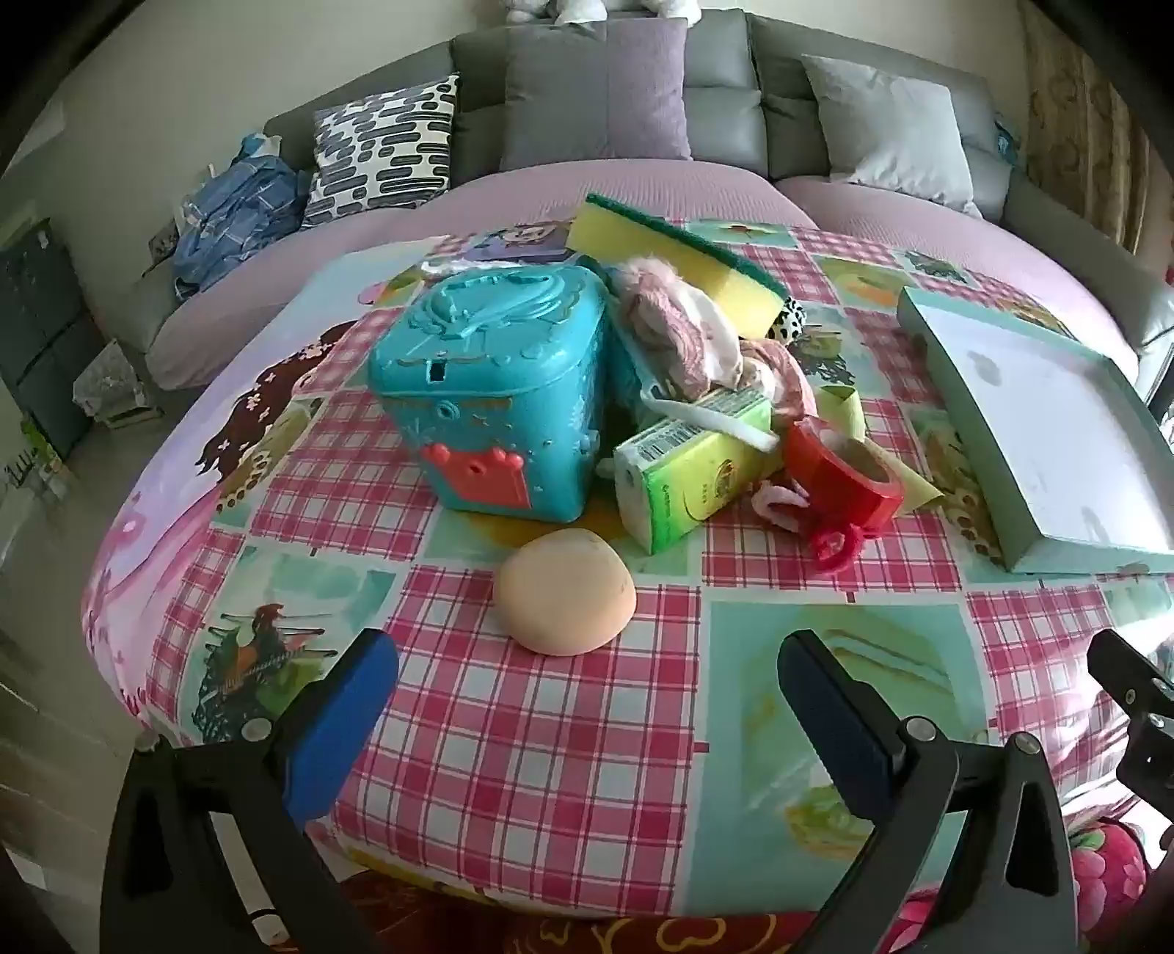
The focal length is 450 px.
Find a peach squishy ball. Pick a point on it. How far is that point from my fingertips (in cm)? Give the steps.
Where the fingertips would meet: at (584, 622), depth ≈ 13.1 cm
Peach squishy ball: at (563, 591), depth ≈ 15.2 cm
Ahead = object depth − fingertip depth = 15.2 − 13.1 = 2.1 cm
Right of the fingertips ≈ -0.7 cm
Down from the fingertips ≈ -0.5 cm
Total distance = √(ahead² + right² + down²) = √(2.1² + (-0.7)² + (-0.5)²) = 2.3 cm
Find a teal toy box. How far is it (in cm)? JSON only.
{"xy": [496, 390], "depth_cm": 12.8}
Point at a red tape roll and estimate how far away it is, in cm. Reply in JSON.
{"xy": [844, 474], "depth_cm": 14.0}
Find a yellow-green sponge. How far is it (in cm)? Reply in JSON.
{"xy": [679, 254], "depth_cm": 15.7}
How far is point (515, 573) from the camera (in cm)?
15.8
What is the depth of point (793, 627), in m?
0.148
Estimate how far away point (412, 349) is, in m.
0.137
